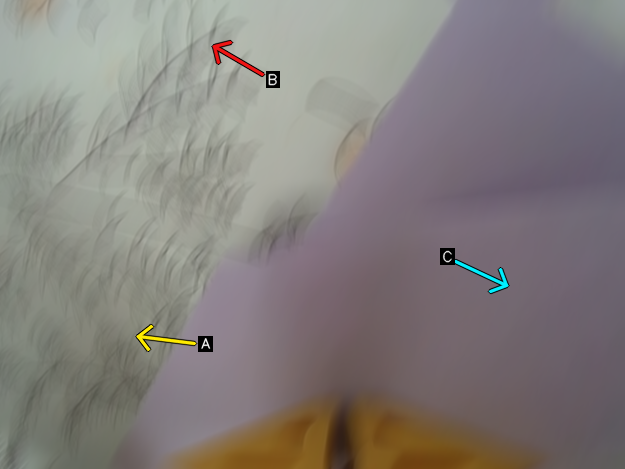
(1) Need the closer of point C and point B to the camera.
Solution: Point C.
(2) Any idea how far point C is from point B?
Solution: 2.7 inches.
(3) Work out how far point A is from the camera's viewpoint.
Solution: 4.7 inches.
